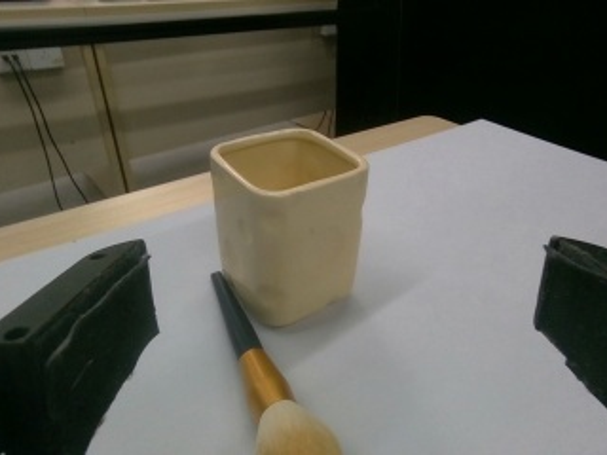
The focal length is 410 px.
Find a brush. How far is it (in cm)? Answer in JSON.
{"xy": [291, 433], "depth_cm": 18.3}
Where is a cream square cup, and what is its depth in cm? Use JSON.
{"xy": [287, 175], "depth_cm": 30.9}
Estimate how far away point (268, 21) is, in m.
1.11
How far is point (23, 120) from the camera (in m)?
1.17
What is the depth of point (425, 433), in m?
0.22
